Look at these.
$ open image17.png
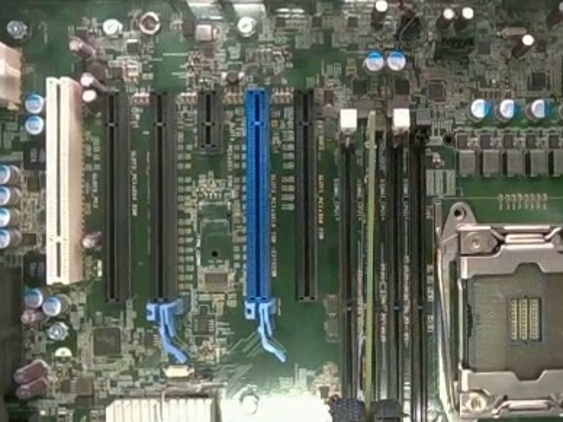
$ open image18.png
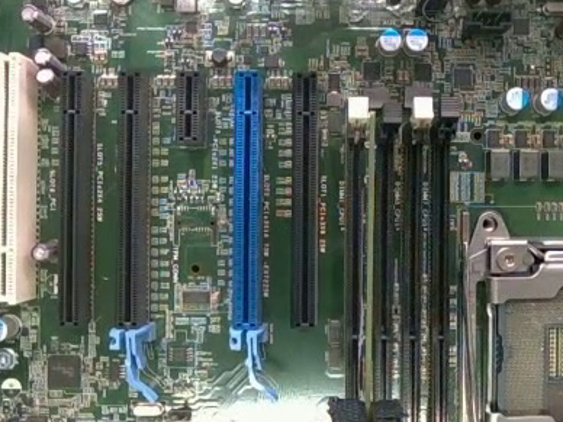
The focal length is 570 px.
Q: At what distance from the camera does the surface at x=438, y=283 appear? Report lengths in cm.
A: 20.5 centimeters
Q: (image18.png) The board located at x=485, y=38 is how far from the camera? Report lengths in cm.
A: 20.5 centimeters
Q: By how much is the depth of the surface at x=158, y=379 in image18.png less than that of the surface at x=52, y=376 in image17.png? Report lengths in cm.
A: 4.7 centimeters
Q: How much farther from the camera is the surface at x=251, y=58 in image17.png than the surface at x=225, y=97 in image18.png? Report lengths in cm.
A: 4.2 centimeters
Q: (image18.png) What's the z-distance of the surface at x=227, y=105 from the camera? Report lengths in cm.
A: 21.3 centimeters
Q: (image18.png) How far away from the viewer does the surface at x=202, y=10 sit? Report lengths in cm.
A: 21.4 centimeters
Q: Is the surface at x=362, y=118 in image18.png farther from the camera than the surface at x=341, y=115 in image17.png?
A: no
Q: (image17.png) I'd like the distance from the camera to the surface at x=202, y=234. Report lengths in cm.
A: 25.6 centimeters
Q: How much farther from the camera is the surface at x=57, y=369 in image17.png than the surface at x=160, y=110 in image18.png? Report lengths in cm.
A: 4.6 centimeters
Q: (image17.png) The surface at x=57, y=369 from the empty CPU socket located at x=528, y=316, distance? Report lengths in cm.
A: 20.9 centimeters
